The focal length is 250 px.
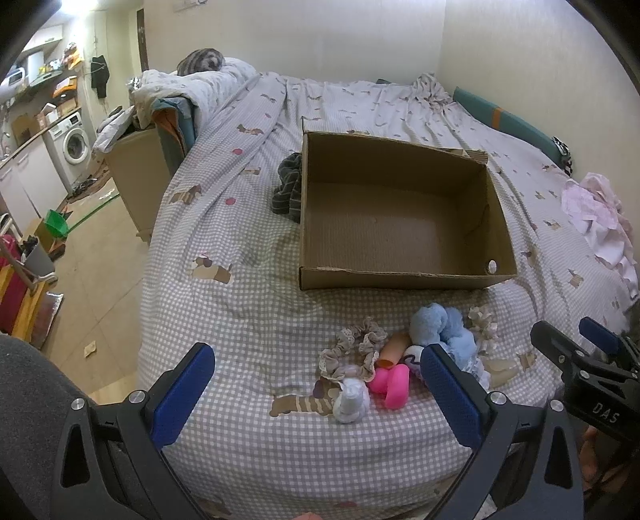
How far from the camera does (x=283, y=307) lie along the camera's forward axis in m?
0.279

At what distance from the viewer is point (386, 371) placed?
9.19 inches

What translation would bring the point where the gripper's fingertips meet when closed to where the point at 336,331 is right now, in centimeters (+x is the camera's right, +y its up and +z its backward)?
(2.2, -3.3, -14.3)

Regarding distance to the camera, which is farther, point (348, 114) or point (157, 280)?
point (348, 114)

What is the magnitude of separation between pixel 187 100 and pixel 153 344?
53.1cm

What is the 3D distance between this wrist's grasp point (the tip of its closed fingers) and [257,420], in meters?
0.138

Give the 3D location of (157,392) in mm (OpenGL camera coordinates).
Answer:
(-57, -43, -66)

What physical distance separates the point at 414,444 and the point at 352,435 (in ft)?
0.217

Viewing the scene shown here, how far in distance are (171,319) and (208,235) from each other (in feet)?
0.510

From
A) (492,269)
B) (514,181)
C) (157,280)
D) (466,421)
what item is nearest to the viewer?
(466,421)

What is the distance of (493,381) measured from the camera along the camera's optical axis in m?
0.222

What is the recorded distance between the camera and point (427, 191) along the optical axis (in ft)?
1.267

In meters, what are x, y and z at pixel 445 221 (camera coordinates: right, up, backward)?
(0.221, 0.088, -0.378)

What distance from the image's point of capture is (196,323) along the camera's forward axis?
0.272m

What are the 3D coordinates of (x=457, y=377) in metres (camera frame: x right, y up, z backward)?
(0.053, -0.040, -0.076)

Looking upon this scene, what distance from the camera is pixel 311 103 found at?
86.9 centimetres

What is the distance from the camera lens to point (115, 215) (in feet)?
3.945

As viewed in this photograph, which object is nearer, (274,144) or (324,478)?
(324,478)

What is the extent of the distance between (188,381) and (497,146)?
1.316m

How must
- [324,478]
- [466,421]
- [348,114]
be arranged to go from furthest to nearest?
[348,114]
[324,478]
[466,421]

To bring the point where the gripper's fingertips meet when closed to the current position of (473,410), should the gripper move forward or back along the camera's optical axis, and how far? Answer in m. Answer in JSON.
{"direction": "back", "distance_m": 0.071}

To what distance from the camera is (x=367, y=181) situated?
0.375m

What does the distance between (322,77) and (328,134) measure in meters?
1.597

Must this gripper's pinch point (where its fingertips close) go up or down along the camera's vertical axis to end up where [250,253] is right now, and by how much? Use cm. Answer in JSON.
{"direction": "up", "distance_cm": 6.3}

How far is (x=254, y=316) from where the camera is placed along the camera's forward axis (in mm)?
280

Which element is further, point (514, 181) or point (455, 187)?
point (514, 181)

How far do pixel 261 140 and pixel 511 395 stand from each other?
2.459 feet
